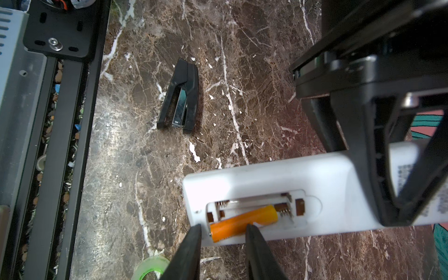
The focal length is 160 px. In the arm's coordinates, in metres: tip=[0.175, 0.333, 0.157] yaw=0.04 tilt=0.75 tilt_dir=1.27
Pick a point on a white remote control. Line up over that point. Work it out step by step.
White remote control: pixel (266, 179)
Spot straight below the gripper: (220, 234)
Error right in the picture ≈ 0.025 m
Error up in the picture ≈ 0.030 m
Picture right, in the arm's axes = (cos(yaw), sin(yaw)) = (cos(0.04), sin(0.04)) = (0.999, 0.040)
Picture up, in the arm's axes = (-sin(yaw), cos(yaw)) = (-0.040, 0.999)
Move = error right × picture right + error up × picture up = 0.025 × (0.999, 0.040) + 0.030 × (-0.040, 0.999) = (0.024, 0.031) m
Goal = tip + move = (0.175, 0.333) + (0.024, 0.031) = (0.199, 0.364) m
Distance to move = √(0.024² + 0.031²) = 0.039 m
Lined up already (within 0.02 m)? 0.039 ≥ 0.02, so no
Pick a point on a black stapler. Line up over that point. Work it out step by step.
Black stapler: pixel (180, 97)
Spot straight below the gripper: (220, 234)
Error right in the picture ≈ -0.023 m
Error up in the picture ≈ 0.143 m
Picture right, in the arm's axes = (cos(yaw), sin(yaw)) = (cos(0.04), sin(0.04)) = (0.999, 0.040)
Picture up, in the arm's axes = (-sin(yaw), cos(yaw)) = (-0.040, 0.999)
Move = error right × picture right + error up × picture up = -0.023 × (0.999, 0.040) + 0.143 × (-0.040, 0.999) = (-0.029, 0.142) m
Goal = tip + move = (0.175, 0.333) + (-0.029, 0.142) = (0.146, 0.475) m
Distance to move = √((-0.029)² + 0.142²) = 0.145 m
Lined up already (within 0.02 m)? 0.145 ≥ 0.02, so no
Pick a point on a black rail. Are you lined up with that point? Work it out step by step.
Black rail: pixel (67, 145)
Spot straight below the gripper: (220, 234)
Error right in the picture ≈ -0.158 m
Error up in the picture ≈ 0.074 m
Picture right, in the arm's axes = (cos(yaw), sin(yaw)) = (cos(0.04), sin(0.04)) = (0.999, 0.040)
Picture up, in the arm's axes = (-sin(yaw), cos(yaw)) = (-0.040, 0.999)
Move = error right × picture right + error up × picture up = -0.158 × (0.999, 0.040) + 0.074 × (-0.040, 0.999) = (-0.161, 0.068) m
Goal = tip + move = (0.175, 0.333) + (-0.161, 0.068) = (0.014, 0.401) m
Distance to move = √((-0.161)² + 0.068²) = 0.175 m
Lined up (within 0.02 m)? 0.175 ≥ 0.02, so no
